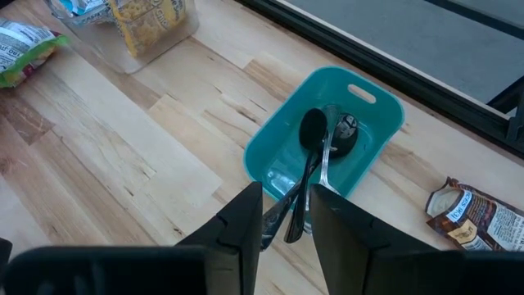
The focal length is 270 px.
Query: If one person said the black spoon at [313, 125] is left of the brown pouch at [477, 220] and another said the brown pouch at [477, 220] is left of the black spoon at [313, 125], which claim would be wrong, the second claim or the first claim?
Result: the second claim
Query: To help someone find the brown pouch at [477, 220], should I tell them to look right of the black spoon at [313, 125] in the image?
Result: yes
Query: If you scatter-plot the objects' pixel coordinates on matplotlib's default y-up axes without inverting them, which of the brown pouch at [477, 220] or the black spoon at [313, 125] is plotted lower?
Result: the black spoon
